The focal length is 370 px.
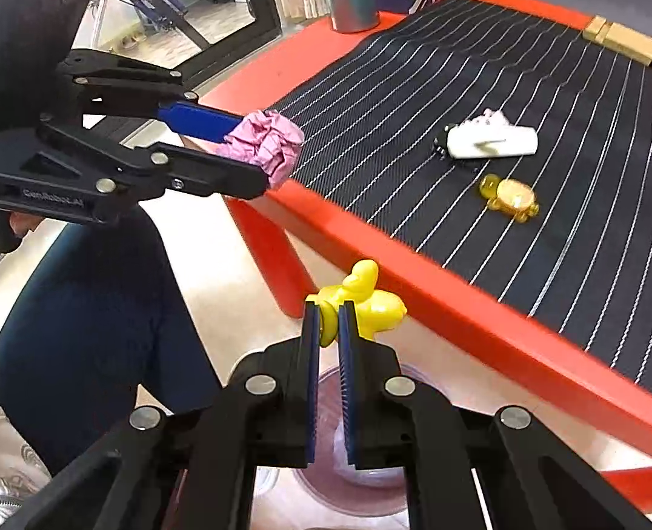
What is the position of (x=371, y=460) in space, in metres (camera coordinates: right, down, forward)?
(0.010, 0.042, 0.072)

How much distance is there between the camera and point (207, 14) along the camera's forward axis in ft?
6.711

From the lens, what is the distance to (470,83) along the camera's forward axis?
30.9cm

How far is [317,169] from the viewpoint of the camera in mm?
286

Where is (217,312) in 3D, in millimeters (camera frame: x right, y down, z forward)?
(-241, 111, 812)

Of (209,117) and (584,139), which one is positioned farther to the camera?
(584,139)

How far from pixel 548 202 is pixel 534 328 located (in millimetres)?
97

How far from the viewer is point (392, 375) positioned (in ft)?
0.303

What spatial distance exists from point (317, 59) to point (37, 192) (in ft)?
1.239

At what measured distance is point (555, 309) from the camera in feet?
0.610

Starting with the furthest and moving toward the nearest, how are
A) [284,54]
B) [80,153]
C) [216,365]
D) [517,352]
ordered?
[216,365] → [284,54] → [517,352] → [80,153]

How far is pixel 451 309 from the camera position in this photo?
20.5cm

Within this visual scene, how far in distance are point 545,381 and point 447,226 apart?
0.116m

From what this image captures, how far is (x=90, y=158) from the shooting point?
0.407 feet

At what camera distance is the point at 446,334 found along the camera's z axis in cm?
22.7

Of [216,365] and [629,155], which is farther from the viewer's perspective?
[216,365]

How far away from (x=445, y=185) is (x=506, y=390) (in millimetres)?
498

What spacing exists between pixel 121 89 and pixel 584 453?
77.2cm

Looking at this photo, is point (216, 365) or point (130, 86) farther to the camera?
point (216, 365)

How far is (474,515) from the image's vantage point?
0.046 metres

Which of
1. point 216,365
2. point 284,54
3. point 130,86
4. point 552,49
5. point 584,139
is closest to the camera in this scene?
point 130,86

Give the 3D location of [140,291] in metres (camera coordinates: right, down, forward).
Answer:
(-0.199, 0.032, 0.369)

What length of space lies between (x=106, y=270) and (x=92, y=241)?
3.4 cm
